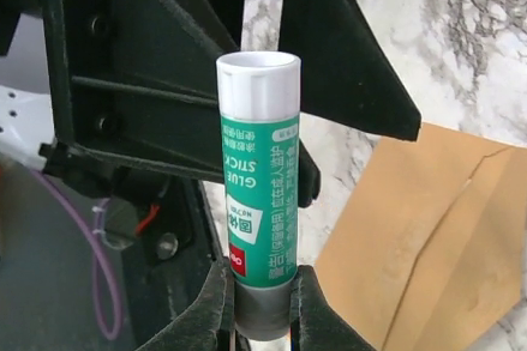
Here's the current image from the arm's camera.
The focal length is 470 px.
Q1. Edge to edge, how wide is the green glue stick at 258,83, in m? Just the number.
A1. 0.017

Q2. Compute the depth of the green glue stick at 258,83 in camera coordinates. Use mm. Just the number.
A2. 100

